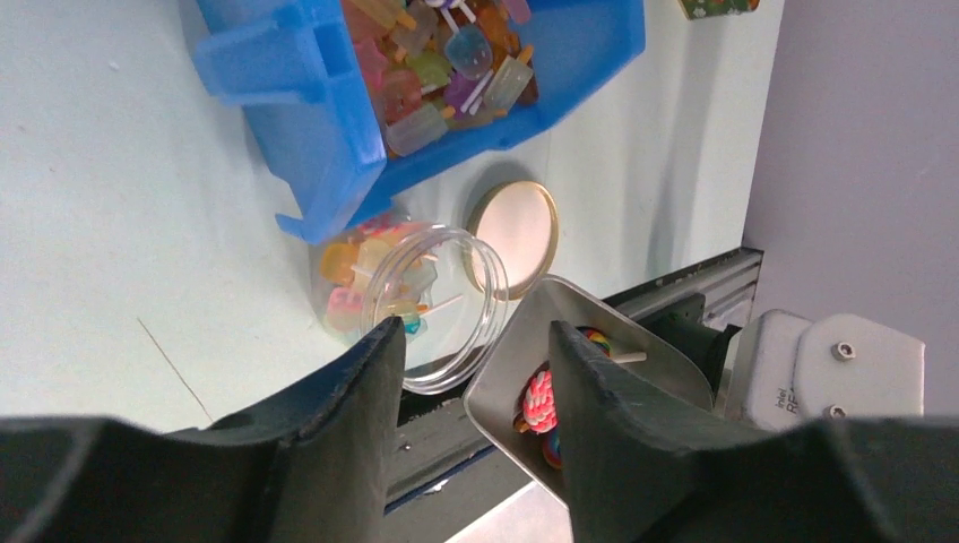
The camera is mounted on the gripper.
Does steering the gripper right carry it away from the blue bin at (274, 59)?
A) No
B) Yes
B

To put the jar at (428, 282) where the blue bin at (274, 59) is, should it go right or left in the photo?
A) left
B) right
A

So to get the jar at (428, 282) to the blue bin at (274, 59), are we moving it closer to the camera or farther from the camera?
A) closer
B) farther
A

